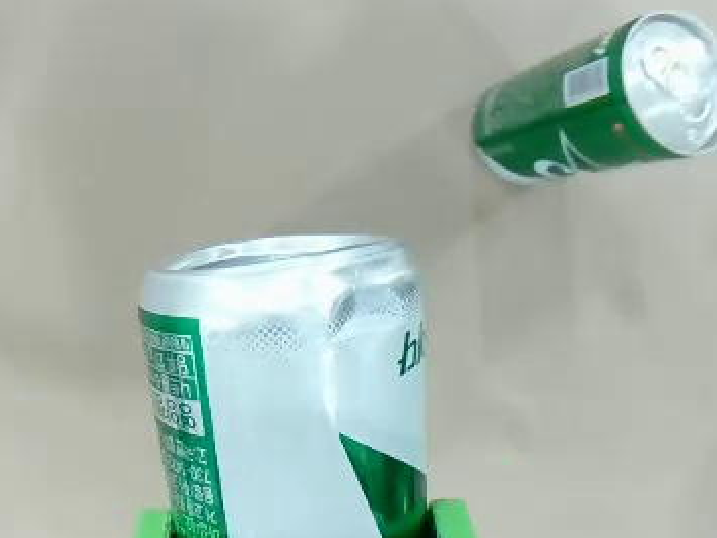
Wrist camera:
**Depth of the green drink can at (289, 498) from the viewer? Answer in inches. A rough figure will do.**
Depth: 5 in.

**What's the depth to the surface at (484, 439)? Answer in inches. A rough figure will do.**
It's roughly 14 in from the lens.

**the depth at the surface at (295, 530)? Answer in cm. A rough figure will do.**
Roughly 11 cm from the viewpoint.

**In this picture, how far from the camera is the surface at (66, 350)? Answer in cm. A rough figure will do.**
The surface at (66, 350) sits about 31 cm away.

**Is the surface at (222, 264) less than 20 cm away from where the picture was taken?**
yes

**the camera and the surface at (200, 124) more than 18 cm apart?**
yes

